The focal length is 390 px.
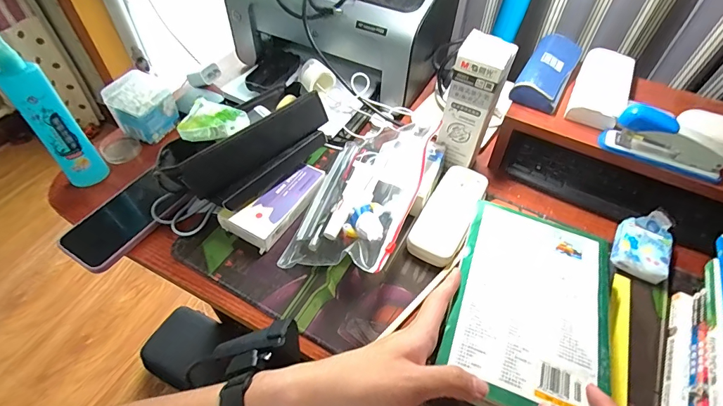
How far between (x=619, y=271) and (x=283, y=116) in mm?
452

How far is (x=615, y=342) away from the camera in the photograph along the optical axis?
412 millimetres

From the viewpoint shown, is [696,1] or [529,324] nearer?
[529,324]

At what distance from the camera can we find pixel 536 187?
1.842ft

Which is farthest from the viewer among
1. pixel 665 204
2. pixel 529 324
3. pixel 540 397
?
pixel 665 204

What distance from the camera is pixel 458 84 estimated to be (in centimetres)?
47.3

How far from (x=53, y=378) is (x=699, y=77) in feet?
5.082

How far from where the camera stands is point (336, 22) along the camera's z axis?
1.901ft

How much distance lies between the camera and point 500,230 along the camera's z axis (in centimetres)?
43.0

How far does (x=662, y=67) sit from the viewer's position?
2.050 feet

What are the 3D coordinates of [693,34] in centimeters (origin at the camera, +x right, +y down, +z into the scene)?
(47.8, -24.3, 56.2)

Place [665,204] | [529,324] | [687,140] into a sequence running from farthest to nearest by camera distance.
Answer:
[665,204] → [687,140] → [529,324]

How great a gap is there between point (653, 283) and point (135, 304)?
1.307m

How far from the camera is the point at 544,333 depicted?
36.4cm

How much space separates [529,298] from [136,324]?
3.888ft

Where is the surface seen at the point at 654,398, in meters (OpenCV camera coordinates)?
(0.290, 0.194, 0.387)

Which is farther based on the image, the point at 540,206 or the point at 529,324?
the point at 540,206

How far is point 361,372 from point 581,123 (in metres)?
0.427

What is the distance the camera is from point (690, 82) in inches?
23.08

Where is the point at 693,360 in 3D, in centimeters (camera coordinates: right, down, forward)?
(32.0, 15.2, 37.7)

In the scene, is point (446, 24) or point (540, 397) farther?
point (446, 24)

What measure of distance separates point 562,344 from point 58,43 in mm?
1740

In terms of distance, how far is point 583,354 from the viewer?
353mm
